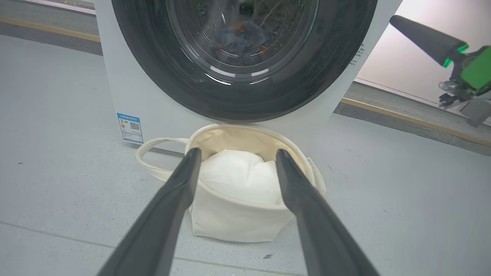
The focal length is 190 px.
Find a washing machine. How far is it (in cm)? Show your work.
Pixel: (236, 61)
Edges: (108, 78), (354, 78)
Span in the image = 354 - 108 = 246 px
Physical span ≈ 60.8 cm
Distance from the camera = focal length × physical span / span in the image = 190 × 60.8 / 246 = 47.0 cm
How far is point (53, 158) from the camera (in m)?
0.527
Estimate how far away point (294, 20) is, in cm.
41.5
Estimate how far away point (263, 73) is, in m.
0.460
